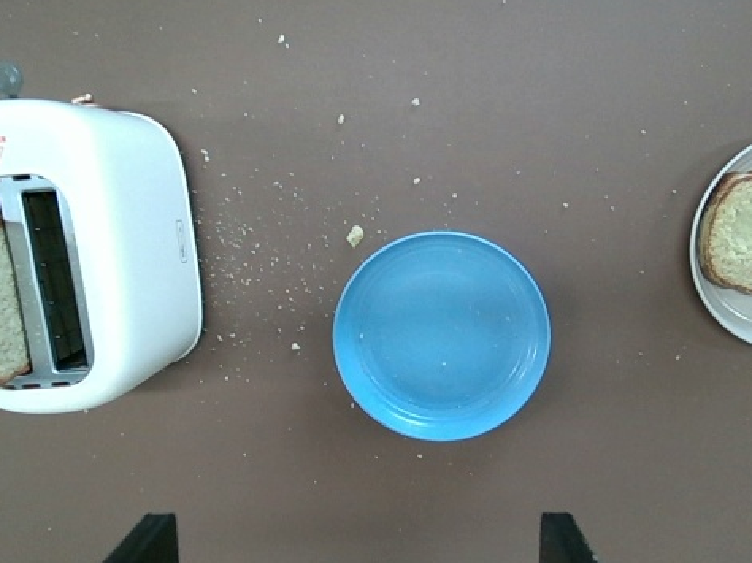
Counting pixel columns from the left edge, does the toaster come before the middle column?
yes
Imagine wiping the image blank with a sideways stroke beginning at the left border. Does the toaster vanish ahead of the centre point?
yes
